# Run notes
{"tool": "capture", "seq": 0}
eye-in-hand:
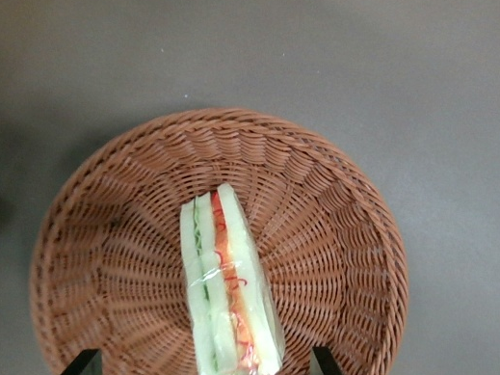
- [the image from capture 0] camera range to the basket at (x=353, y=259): 0.319 m
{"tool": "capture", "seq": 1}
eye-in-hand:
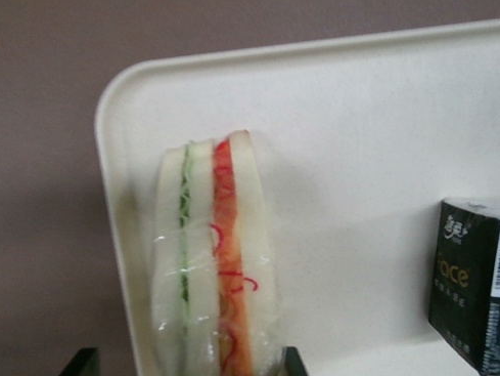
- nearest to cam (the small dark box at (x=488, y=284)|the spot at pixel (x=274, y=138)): the small dark box at (x=488, y=284)
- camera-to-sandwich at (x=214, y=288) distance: 0.159 m
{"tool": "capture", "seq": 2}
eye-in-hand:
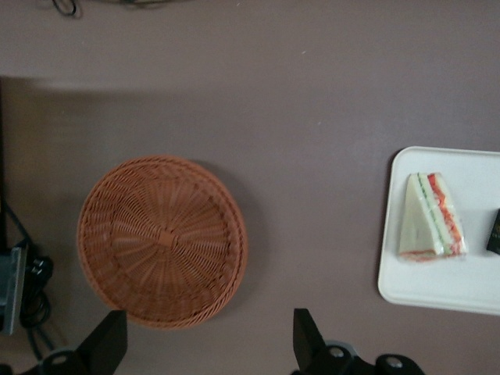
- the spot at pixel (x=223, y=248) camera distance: 0.528 m
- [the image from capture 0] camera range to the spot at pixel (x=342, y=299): 0.332 m
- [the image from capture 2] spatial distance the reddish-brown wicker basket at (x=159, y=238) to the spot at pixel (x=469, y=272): 0.532 m
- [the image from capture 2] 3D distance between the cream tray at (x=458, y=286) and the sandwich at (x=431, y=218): 0.164 m
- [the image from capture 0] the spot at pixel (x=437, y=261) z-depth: 0.339 m
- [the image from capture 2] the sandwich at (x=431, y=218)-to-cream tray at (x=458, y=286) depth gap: 0.069 m
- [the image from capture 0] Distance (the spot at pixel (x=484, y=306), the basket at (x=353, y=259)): 0.144 m
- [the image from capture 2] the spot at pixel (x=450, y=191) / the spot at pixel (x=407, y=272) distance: 0.154 m
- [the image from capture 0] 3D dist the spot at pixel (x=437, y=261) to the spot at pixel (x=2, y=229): 0.394 m
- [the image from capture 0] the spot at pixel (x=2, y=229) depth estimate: 0.332 m
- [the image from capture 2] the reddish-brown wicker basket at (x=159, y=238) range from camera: 0.540 m
